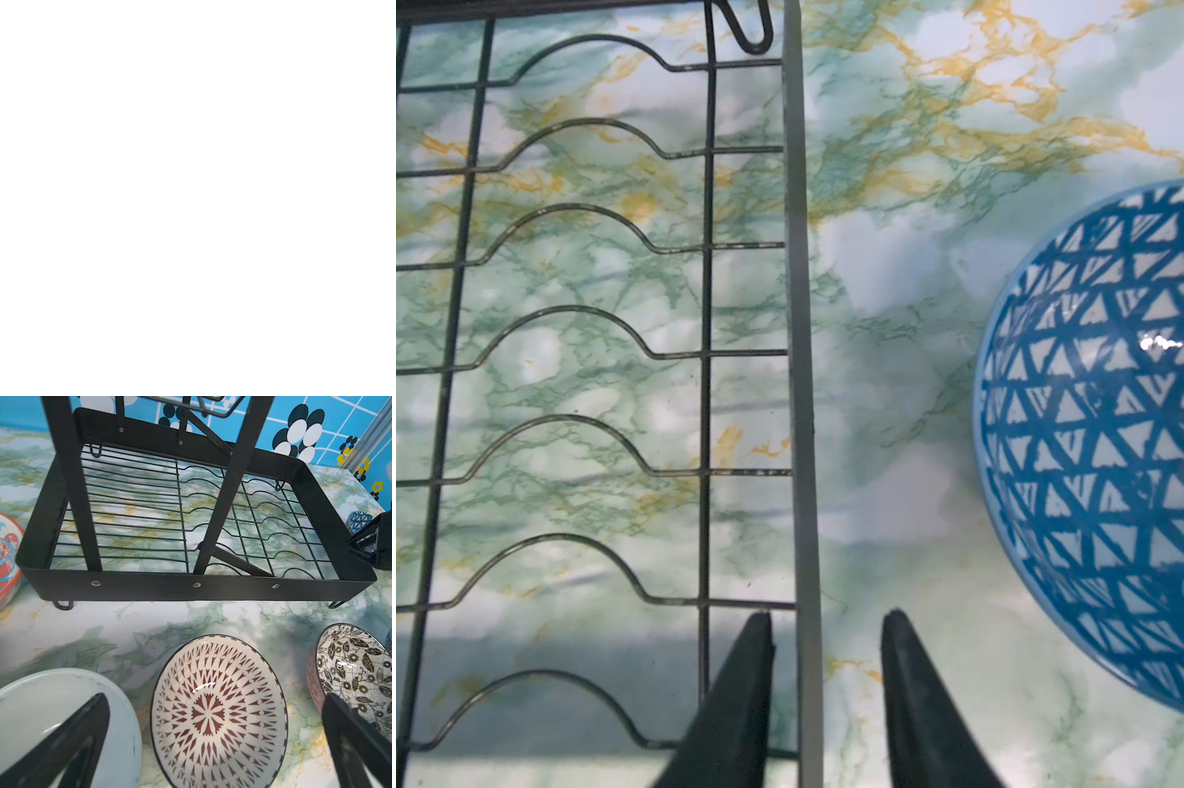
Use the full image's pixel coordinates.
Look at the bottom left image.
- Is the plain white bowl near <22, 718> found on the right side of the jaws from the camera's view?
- No
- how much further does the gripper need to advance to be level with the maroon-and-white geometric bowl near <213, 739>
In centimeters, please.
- About 6.2cm.
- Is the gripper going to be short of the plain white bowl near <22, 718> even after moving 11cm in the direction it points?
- No
